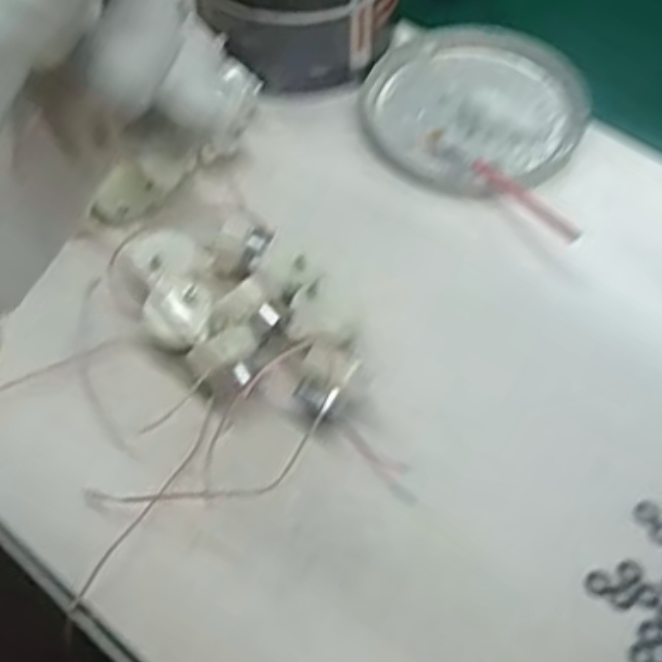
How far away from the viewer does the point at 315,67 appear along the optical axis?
57.0 cm

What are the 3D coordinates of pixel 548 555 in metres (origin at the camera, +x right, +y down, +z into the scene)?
(0.093, 0.095, 0.423)

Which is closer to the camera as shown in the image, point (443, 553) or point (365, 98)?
point (443, 553)

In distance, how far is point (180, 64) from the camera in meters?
0.234

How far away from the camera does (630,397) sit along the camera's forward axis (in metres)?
0.465

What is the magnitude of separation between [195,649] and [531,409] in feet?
0.603

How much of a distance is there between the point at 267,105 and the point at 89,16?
14.61 inches

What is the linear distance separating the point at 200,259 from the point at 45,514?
14.1 cm

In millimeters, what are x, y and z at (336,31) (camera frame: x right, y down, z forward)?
(3, -174, 553)

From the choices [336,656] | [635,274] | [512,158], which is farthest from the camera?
[512,158]

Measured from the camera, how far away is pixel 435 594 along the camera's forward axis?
41.3cm

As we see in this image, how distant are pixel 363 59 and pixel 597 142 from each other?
14.8 cm

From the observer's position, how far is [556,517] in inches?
17.03

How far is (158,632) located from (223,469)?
74 mm

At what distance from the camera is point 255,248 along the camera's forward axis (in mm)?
491

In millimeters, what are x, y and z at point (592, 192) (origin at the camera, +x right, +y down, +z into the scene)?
(145, -77, 533)

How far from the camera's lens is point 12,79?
21.2cm

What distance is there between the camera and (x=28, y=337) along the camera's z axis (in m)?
0.490

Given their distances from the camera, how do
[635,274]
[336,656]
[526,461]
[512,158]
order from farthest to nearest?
[512,158], [635,274], [526,461], [336,656]

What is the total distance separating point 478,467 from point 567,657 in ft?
0.286

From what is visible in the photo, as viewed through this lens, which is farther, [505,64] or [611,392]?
[505,64]

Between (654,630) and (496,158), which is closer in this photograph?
(654,630)

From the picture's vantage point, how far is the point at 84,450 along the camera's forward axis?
449mm
